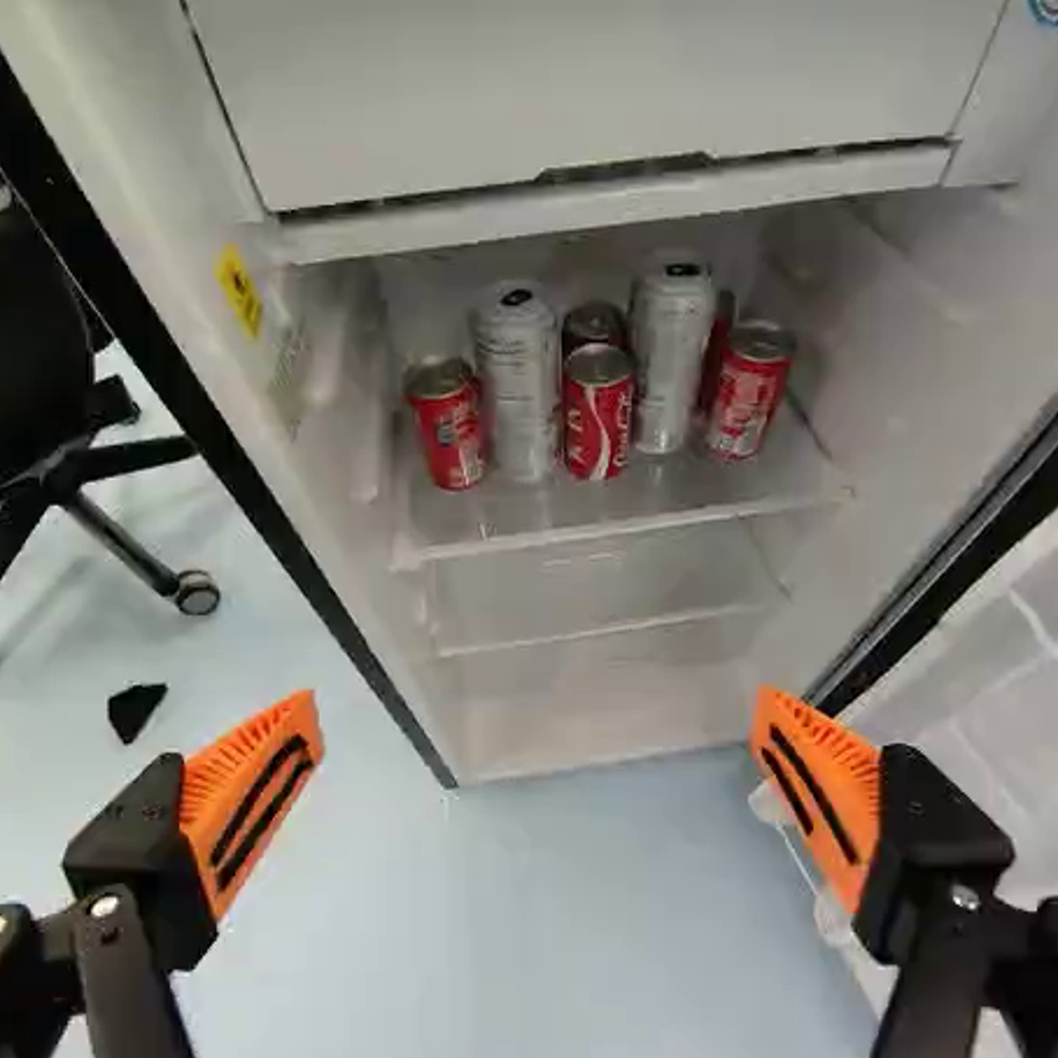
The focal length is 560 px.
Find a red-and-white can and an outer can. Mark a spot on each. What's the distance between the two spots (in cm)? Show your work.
Red-and-white can: at (760, 348), depth ≈ 44.0 cm
Outer can: at (600, 371), depth ≈ 43.1 cm
Offset across the image ≈ 13.1 cm
Depth offset = 44.0 - 43.1 = 0.9 cm
Straight-line distance = √(offset across the image² + depth offset²) = √(13.1² + 0.9²) = 13.1 cm
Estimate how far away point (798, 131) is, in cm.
25.9
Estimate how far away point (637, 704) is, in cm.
76.6
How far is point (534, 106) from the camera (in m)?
0.23
